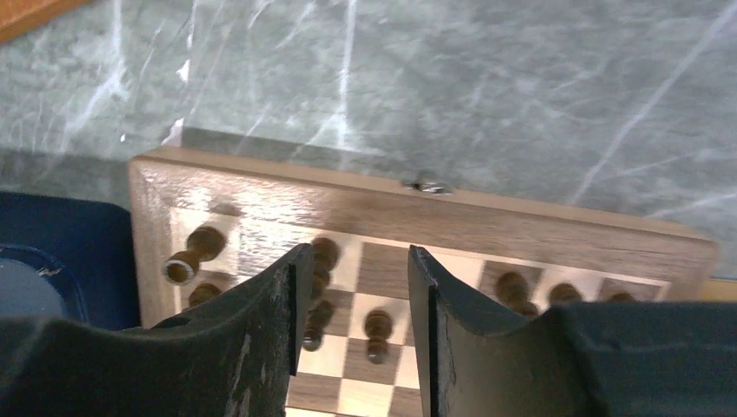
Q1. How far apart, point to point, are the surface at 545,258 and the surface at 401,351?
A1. Straight line: 9.2 cm.

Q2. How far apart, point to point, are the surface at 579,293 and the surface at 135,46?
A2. Straight line: 24.9 cm.

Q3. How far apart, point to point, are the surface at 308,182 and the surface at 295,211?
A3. Straight line: 1.6 cm.

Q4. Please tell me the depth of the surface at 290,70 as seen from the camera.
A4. Estimated at 18.1 cm.

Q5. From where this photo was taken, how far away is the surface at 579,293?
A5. Depth: 18.9 cm.

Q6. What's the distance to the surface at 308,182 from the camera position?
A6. Depth: 17.7 cm.

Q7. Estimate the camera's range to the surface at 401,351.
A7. Depth: 21.1 cm.

